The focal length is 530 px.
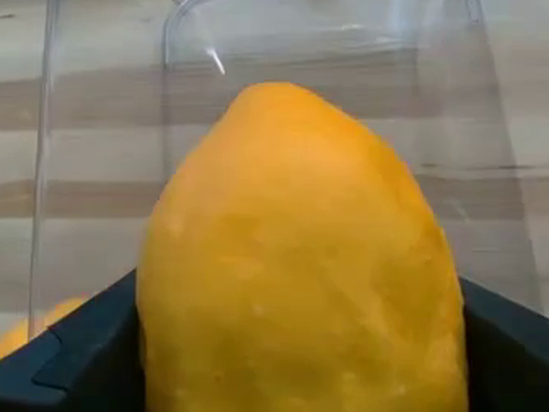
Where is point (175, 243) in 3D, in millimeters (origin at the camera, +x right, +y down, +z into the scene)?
(-15, 5, 77)

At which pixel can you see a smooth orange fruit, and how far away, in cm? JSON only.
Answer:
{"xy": [298, 292], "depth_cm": 7.2}

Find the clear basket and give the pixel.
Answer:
(368, 114)

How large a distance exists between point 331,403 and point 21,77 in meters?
0.25

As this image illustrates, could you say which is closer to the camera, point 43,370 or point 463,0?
point 43,370

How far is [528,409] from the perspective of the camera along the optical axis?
6.9 centimetres

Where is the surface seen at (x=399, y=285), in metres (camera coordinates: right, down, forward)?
(0.017, 0.011, 0.075)

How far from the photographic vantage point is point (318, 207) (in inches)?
2.94

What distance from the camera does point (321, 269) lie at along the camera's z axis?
7.3 cm

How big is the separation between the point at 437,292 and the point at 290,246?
2.3cm

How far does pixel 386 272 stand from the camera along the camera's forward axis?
7.4cm

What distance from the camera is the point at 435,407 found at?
0.241 feet

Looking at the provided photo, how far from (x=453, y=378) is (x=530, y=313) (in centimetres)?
1.8

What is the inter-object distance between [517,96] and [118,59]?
185 mm

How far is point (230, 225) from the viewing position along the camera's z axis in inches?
2.94

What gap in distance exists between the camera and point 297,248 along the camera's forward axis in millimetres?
73

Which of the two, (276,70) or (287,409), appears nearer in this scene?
(287,409)

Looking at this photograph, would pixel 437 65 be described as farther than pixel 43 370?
Yes

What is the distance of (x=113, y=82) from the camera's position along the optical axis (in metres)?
0.26
